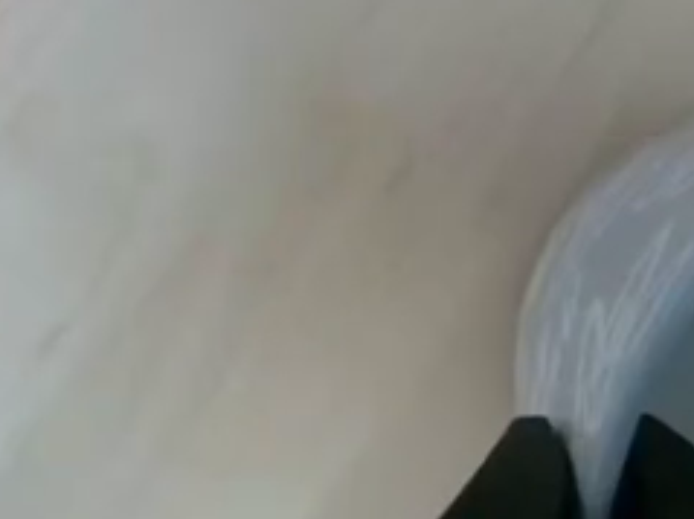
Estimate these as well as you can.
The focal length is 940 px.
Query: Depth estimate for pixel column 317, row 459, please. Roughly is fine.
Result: 17 centimetres
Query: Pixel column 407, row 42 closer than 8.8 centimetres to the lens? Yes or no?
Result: No
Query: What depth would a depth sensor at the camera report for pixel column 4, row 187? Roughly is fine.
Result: 16 centimetres
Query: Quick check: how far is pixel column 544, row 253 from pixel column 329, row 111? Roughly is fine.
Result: 5 centimetres
